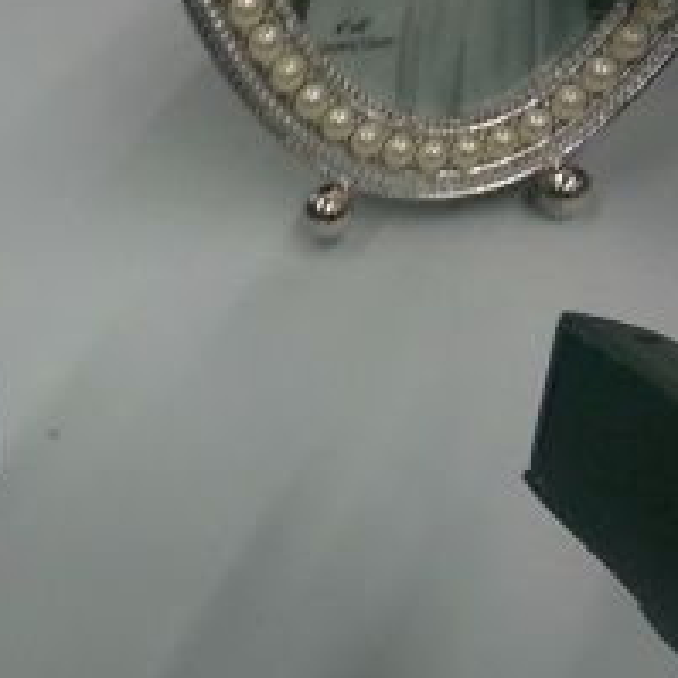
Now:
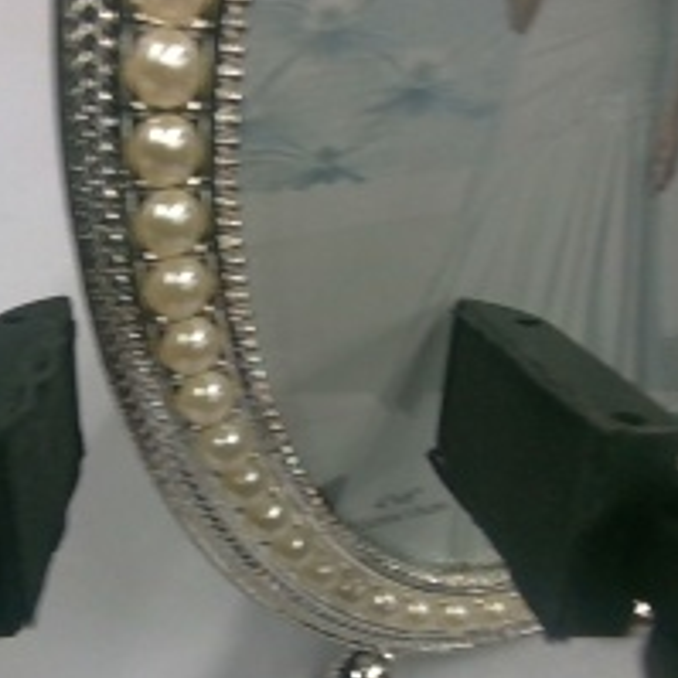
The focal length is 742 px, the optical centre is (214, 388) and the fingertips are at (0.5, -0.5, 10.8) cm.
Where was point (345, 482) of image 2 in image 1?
out of view
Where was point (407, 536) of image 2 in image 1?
[362, 72]
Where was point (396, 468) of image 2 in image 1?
out of view
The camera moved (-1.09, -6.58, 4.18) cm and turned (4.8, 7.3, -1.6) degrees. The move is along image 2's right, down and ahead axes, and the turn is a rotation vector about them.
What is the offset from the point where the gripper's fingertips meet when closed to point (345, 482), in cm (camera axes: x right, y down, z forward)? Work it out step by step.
Same point in image 1: out of view, so can't triangulate
Estimated depth: about 10.2 cm
Right of the camera = (x - centre x) * depth / focal length = (345 - 214) * 10.2 / 742 = 1.8 cm
Down from the camera = (y - centre y) * depth / focal length = (482 - 388) * 10.2 / 742 = 1.3 cm
Offset = (right, down, depth) - fingertips = (1.8, 1.3, 10.2) - (0.5, -0.5, 10.8) = (1.3, 1.8, -0.6) cm
Would closing now pinch that exact spot? maybe
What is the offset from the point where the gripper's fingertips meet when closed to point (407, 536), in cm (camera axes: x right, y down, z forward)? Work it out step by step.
Same point in image 1: (362, 72)
Lens distortion: small
With the camera's turn undone = (362, 72) rotated by (-4.8, -7.3, 1.6) degrees = (270, 151)
Disparity in y = 151 - 536 = -385 px
Pixels from centre = 151 - 388 = -237 px
Depth = (focal length * move down - pixels from centre * move ahead) / disparity = (742 * (-6.58) - (-237) * 4.18) / (-385) = (-4882.36 - (-990.66)) / (-385) = -3891.7 / (-385) = 10.1 cm
Right of the camera = (x - centre x) * depth / focal length = (407 - 214) * 10.1 / 742 = 2.6 cm
Down from the camera = (y - centre y) * depth / focal length = (536 - 388) * 10.1 / 742 = 2.0 cm
Offset = (right, down, depth) - fingertips = (2.6, 2.0, 10.1) - (0.5, -0.5, 10.8) = (2.1, 2.5, -0.7) cm
Would closing now pinch that exact spot? no
